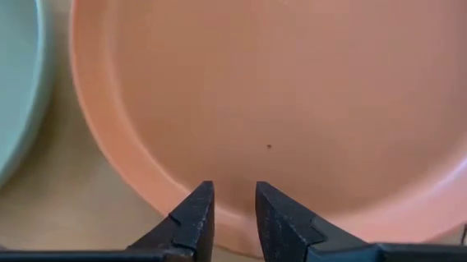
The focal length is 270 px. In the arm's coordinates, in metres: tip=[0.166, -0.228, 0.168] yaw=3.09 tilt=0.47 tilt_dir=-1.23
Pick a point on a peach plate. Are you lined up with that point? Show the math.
Peach plate: at (286, 107)
Spot straight below the gripper: (240, 187)
Gap right in the image ≈ 0.023 m
Gap up in the image ≈ 0.039 m
Image right, in the arm's axes = (cos(yaw), sin(yaw)) = (cos(3.09), sin(3.09)) = (-0.999, 0.052)
Image up, in the arm's axes = (-sin(yaw), cos(yaw)) = (-0.052, -0.999)
Move = gap right × image right + gap up × image up = 0.023 × (-0.999, 0.052) + 0.039 × (-0.052, -0.999) = (-0.025, -0.038) m
Goal = tip + move = (0.166, -0.228) + (-0.025, -0.038) = (0.141, -0.266) m
Length of the move = √((-0.025)² + (-0.038)²) = 0.045 m
Lined up (within 0.02 m)? 0.045 ≥ 0.02, so no
